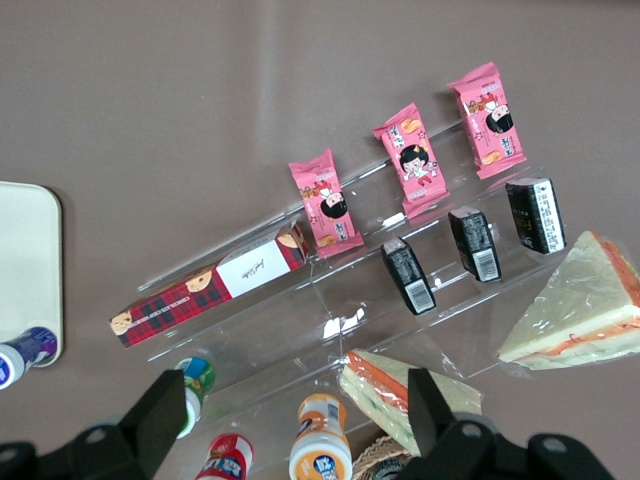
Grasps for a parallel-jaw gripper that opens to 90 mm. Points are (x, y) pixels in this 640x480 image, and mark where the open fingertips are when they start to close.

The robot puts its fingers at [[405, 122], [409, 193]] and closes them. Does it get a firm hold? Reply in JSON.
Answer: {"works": false, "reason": "too_narrow"}

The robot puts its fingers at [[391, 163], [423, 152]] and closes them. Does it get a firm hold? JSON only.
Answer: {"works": false, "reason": "too_narrow"}

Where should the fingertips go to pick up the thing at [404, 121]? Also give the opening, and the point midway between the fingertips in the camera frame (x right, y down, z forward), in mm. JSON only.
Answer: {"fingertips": [[384, 174], [435, 152]], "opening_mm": 68, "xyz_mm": [106, -96, 477]}

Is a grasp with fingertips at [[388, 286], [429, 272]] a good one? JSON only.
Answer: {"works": true}

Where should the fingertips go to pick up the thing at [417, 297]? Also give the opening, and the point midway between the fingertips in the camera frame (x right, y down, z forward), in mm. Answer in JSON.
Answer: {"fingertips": [[384, 283], [428, 264]], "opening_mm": 51, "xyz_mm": [90, 37, 421]}

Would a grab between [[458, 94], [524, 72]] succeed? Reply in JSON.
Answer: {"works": false, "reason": "finger_hits_object"}

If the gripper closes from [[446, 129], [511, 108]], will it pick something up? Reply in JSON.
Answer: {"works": true}

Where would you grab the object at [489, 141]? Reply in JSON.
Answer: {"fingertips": [[445, 132], [517, 119]]}

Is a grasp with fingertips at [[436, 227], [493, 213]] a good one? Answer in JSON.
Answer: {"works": true}

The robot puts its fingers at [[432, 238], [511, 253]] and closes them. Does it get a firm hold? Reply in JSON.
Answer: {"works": true}

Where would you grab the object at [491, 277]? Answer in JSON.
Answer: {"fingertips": [[449, 250], [493, 236]]}

